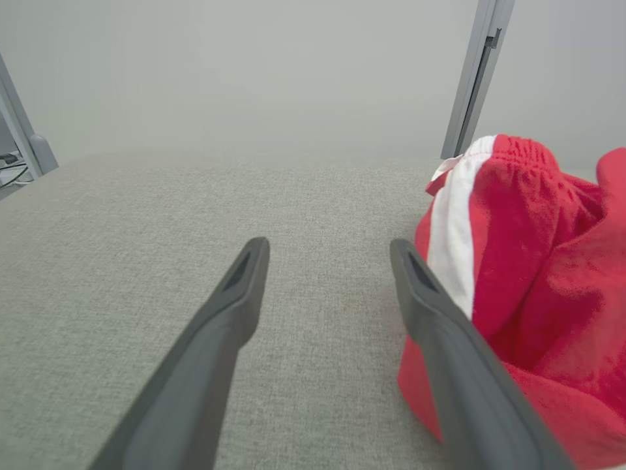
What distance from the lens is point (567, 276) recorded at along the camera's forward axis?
0.12 m

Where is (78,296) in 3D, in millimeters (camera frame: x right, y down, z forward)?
(-155, 41, 222)

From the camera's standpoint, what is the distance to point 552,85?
23.28 inches

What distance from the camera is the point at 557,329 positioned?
0.397 feet

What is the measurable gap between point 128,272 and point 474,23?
0.67 metres

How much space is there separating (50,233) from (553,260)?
0.36m

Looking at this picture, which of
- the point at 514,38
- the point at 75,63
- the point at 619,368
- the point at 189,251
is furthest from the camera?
the point at 75,63

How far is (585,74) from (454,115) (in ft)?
0.87

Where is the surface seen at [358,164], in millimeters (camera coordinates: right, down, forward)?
(57, -87, 393)

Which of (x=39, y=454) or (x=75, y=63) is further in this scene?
(x=75, y=63)

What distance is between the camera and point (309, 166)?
15.21 inches

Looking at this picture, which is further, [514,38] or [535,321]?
[514,38]

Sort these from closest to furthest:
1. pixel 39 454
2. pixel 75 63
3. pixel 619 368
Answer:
pixel 619 368
pixel 39 454
pixel 75 63

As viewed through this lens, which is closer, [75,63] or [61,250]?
[61,250]

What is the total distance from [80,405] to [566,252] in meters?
0.23

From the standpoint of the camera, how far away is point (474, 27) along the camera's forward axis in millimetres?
549

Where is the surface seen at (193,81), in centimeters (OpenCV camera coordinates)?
(-25.0, -32.1, 67.7)

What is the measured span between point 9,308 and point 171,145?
64.3cm

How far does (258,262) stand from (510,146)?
111 mm

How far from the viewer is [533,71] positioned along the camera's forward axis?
22.97 inches

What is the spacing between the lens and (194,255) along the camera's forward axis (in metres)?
0.25

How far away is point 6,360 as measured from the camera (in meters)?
0.19

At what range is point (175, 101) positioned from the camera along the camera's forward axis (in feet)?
2.33
